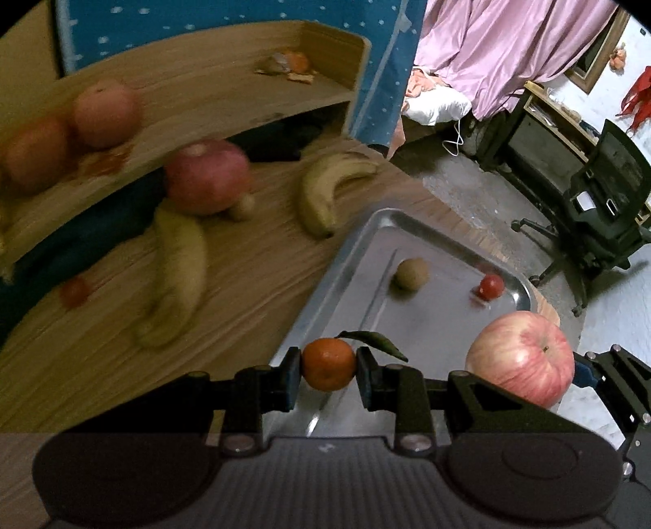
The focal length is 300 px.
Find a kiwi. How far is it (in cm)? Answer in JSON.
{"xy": [412, 274], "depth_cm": 24.0}
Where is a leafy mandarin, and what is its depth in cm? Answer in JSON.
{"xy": [328, 364], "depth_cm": 13.9}
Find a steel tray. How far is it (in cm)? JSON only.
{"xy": [456, 248], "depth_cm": 28.4}
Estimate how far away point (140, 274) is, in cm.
21.5
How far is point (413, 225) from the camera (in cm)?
28.9
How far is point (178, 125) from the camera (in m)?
0.221
